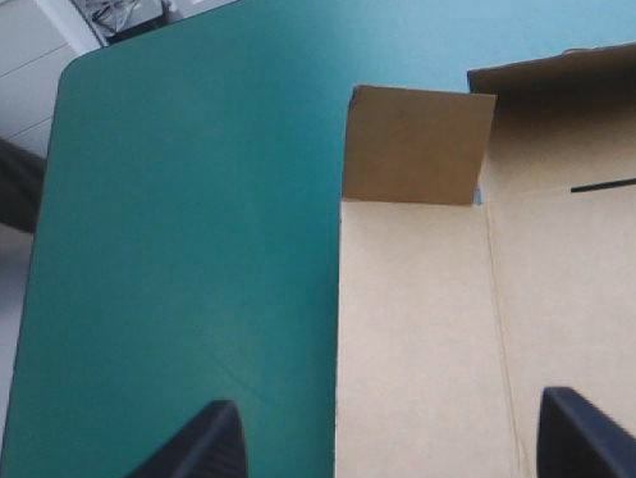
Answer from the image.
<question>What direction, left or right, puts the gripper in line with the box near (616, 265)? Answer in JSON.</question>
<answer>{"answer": "right"}</answer>
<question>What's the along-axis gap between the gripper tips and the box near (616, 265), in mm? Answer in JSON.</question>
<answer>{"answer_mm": 273}</answer>
